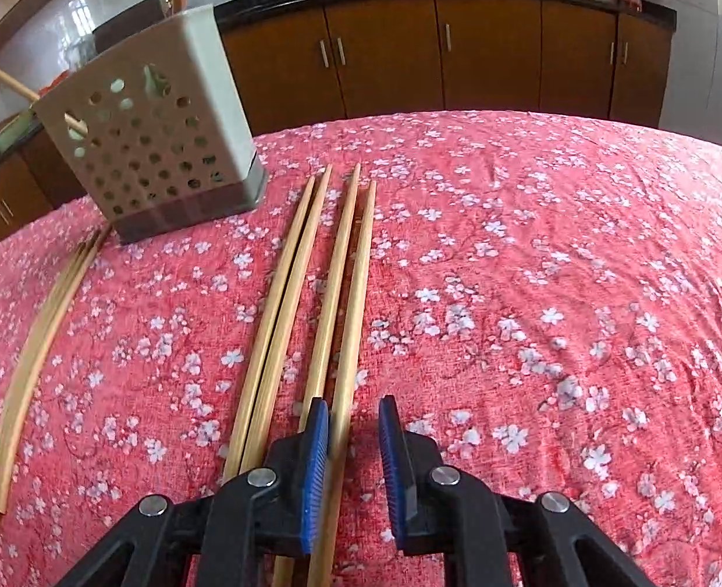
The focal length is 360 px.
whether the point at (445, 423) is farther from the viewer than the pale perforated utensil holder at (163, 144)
No
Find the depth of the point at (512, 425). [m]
0.119 m
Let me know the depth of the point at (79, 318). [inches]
7.8 in
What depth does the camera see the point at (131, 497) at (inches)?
4.5 in
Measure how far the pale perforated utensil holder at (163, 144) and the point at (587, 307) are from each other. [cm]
25.8 cm
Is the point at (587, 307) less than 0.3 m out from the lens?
Yes
